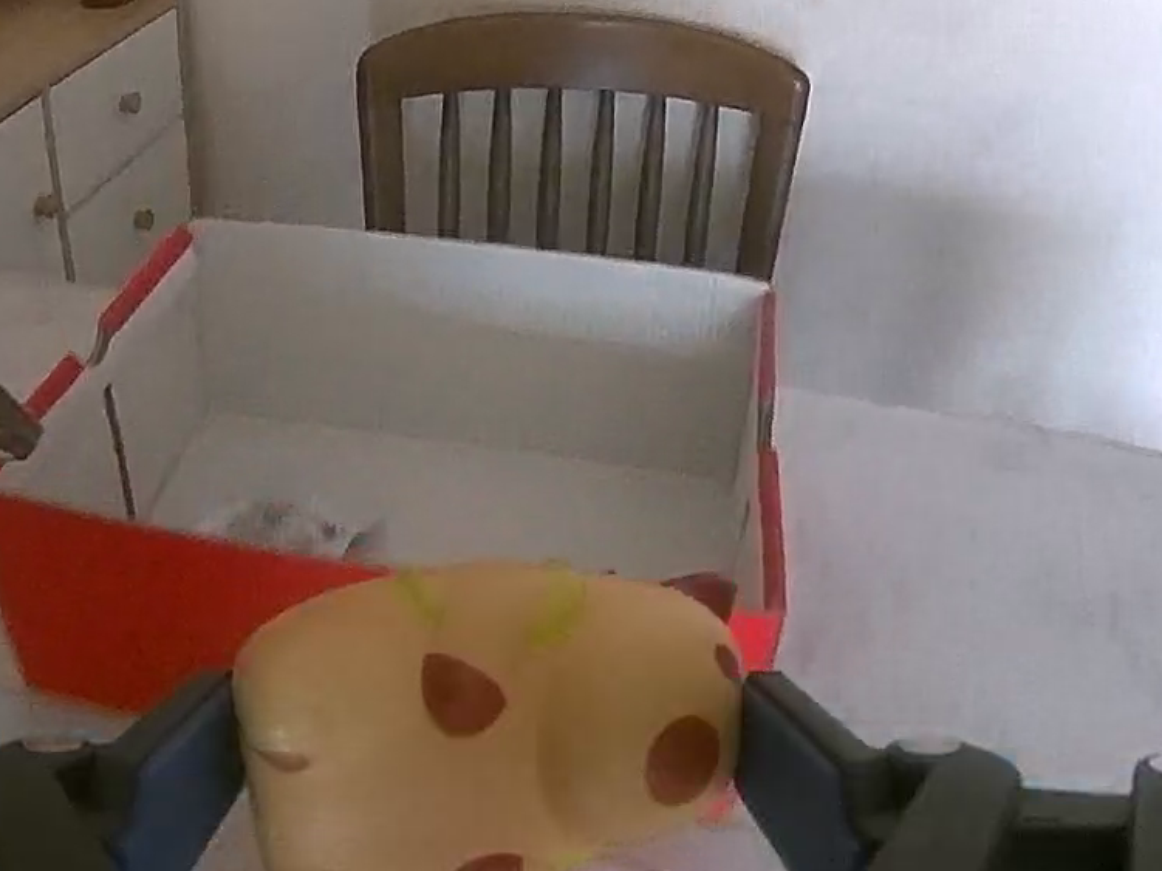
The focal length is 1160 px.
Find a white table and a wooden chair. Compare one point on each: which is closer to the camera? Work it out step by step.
White table: pixel (1065, 605), depth ~ 48.4 cm
Wooden chair: pixel (585, 141), depth ~ 118.0 cm
Depths: 48.4 < 118.0
Closer to the camera: white table
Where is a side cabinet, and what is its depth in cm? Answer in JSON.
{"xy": [59, 110], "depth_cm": 98.3}
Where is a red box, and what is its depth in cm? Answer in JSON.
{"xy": [152, 605], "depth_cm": 37.4}
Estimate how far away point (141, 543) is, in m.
0.356
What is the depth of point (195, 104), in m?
1.273
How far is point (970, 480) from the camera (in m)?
0.558
